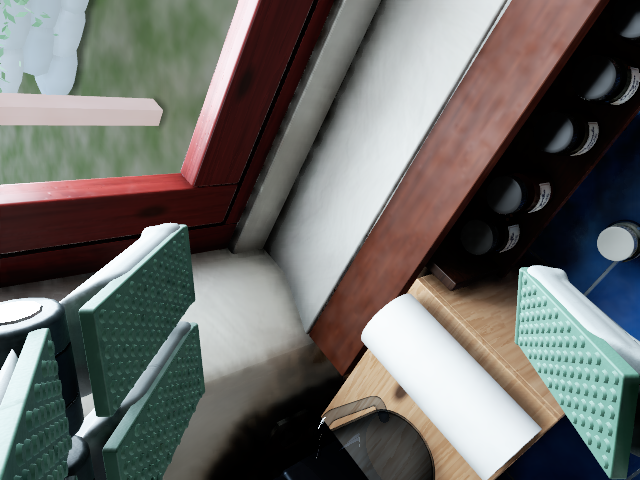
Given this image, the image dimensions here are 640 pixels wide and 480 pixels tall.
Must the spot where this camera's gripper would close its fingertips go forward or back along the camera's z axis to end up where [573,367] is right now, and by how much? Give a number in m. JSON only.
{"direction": "back", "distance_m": 0.028}

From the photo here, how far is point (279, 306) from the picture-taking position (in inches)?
36.38

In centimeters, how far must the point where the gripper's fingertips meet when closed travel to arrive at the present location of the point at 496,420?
53.2

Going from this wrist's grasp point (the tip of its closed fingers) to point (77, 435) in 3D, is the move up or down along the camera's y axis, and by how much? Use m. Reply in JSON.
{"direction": "down", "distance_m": 0.021}

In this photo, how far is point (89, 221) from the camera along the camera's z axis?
28.22 inches

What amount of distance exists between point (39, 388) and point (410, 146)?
0.69 m

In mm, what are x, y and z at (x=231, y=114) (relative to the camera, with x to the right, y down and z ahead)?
(-114, -162, 746)

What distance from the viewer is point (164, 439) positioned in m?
0.16

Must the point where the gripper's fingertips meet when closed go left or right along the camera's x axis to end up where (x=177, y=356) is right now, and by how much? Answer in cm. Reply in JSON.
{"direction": "left", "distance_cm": 5.3}

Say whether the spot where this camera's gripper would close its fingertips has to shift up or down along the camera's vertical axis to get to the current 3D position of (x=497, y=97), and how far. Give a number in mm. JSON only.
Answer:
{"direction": "up", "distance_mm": 192}

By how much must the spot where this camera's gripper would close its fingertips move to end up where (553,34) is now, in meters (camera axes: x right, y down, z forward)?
(0.238, -0.247, 0.444)

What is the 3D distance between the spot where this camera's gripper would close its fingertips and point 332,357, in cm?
76.0

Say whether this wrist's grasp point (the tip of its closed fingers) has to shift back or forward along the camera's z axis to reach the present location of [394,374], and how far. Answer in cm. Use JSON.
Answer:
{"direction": "forward", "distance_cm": 54.4}

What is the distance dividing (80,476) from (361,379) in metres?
0.77

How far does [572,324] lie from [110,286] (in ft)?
0.37

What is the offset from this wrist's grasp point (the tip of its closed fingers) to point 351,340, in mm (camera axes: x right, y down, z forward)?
(37, 126, 710)

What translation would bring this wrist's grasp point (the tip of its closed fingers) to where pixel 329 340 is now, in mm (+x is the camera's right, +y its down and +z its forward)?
(4, 131, 743)

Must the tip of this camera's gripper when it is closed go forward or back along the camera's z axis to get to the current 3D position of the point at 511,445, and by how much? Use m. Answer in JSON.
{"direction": "forward", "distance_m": 0.454}

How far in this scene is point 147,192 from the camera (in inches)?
29.44

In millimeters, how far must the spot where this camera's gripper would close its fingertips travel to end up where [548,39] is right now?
561
